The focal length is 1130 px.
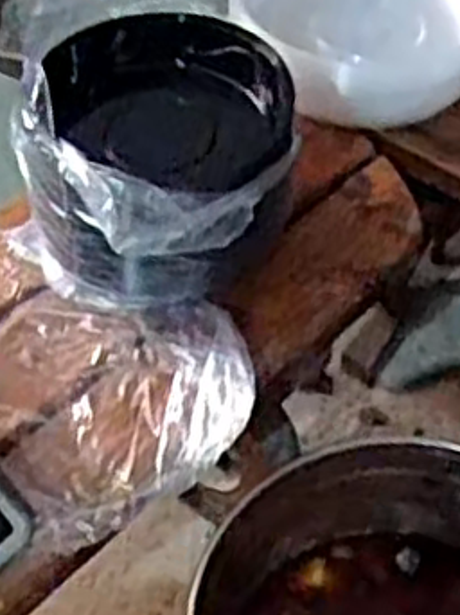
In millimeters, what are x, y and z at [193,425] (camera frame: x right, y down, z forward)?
(-27, 86, 827)

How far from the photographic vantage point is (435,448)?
2.961ft

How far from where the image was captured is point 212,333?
871 mm

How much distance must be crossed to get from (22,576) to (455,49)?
0.61 metres

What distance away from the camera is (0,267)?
3.058 ft

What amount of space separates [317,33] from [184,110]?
215 mm

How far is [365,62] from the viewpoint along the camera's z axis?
1051 mm

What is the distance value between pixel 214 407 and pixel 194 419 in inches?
0.71

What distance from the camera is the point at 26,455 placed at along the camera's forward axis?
812mm

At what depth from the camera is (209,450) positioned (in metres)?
0.82

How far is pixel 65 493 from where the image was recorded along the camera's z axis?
31.37 inches

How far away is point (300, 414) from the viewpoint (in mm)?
1319

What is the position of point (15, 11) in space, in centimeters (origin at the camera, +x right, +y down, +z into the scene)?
(-26.9, -37.0, 139.7)

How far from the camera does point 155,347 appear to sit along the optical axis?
0.87 m

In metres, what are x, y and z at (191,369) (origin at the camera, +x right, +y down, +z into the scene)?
(-0.030, 0.047, 0.856)
